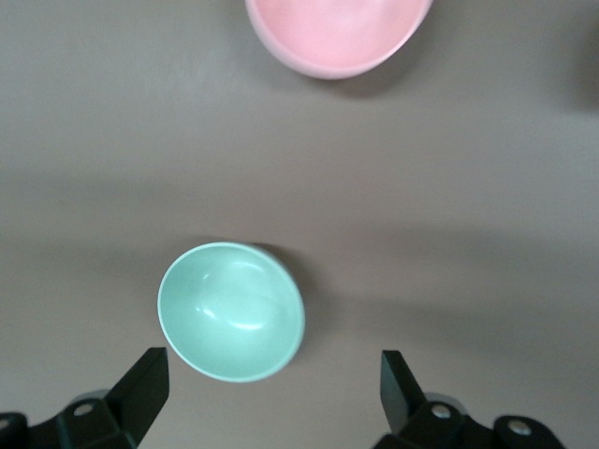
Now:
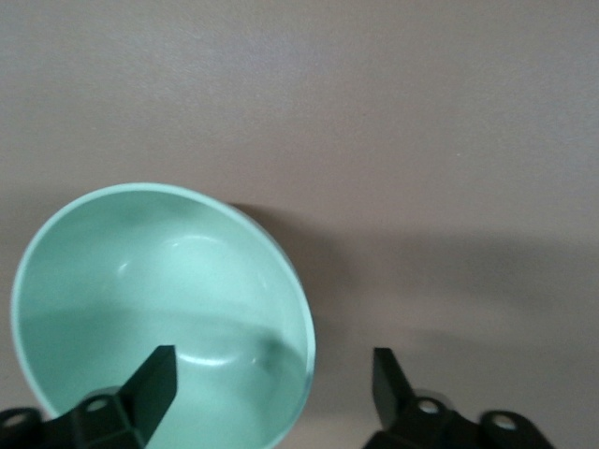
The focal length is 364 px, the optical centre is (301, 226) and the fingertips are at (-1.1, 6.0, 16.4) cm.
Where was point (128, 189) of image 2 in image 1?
[205, 247]
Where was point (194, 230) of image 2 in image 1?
[239, 259]
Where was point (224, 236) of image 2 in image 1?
[255, 262]
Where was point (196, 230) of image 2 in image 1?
[240, 259]
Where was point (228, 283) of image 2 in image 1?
[259, 286]
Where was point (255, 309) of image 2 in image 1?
[272, 299]
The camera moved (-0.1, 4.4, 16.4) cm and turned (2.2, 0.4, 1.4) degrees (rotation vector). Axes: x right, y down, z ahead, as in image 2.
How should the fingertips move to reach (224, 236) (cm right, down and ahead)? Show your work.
Same point in image 1: (255, 262)
Lens distortion: small
Corrected for the turn = (255, 262) rotated by (-2.2, -0.4, -1.4) degrees = (253, 277)
Disparity in y = 277 - 236 = 41 px
Pixels from centre = 277 - 226 = 51 px
Depth = (focal length * move down - pixels from centre * move ahead) / disparity = (364 * 4.4 - 51 * 16.4) / 41 = (1601.6 - 836.4) / 41 = 765.2 / 41 = 18.7 cm
Right of the camera = (x - centre x) * depth / focal length = (224 - 301) * 18.7 / 364 = -4.0 cm
Down from the camera = (y - centre y) * depth / focal length = (236 - 226) * 18.7 / 364 = 0.5 cm
Offset = (right, down, depth) - fingertips = (-4.0, 0.5, 18.7) - (-1.1, 6.0, 16.4) = (-2.9, -5.5, 2.3) cm
Between the fingers? no
